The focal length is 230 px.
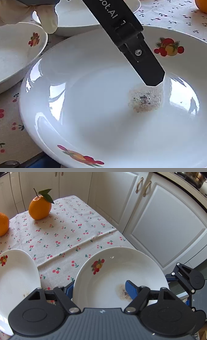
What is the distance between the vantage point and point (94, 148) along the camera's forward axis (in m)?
0.141

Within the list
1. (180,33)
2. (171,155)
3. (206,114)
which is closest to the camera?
(171,155)

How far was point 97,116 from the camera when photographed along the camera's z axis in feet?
0.542

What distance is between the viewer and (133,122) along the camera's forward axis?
0.159 metres

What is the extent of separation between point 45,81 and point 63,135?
0.051 m

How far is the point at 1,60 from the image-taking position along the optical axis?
29.4cm

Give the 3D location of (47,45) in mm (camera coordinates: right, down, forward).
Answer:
(-83, -56, 326)

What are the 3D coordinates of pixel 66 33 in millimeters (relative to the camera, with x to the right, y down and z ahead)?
(-54, -71, 316)

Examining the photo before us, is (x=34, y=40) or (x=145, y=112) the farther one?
(x=34, y=40)

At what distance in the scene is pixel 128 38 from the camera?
13.9 centimetres

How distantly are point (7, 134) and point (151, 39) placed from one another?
16.6cm

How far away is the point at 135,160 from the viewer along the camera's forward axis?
131mm

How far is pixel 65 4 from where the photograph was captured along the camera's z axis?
42.8cm

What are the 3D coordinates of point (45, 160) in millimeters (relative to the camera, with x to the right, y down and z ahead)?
(-31, 38, 110)

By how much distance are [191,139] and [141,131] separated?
3.4cm

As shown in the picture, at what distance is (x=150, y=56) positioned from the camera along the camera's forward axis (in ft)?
0.500

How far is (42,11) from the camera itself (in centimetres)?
17.5

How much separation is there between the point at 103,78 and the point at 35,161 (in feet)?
0.350

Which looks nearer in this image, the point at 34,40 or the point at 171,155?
the point at 171,155

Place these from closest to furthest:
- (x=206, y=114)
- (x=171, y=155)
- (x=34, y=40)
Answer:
1. (x=171, y=155)
2. (x=206, y=114)
3. (x=34, y=40)

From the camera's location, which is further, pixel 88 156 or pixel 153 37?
pixel 153 37

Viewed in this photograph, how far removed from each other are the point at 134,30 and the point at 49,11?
0.079 metres

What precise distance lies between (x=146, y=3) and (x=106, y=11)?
1.185ft
